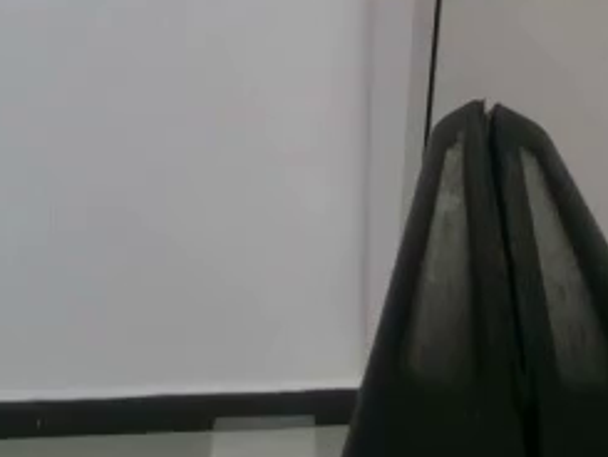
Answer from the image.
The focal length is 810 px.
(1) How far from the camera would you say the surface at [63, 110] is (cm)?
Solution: Approx. 58.2 cm
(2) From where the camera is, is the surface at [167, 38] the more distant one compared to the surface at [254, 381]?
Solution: No
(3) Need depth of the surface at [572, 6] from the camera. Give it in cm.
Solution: Approx. 25.2 cm
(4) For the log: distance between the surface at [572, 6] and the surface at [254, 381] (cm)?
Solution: Approx. 58.6 cm
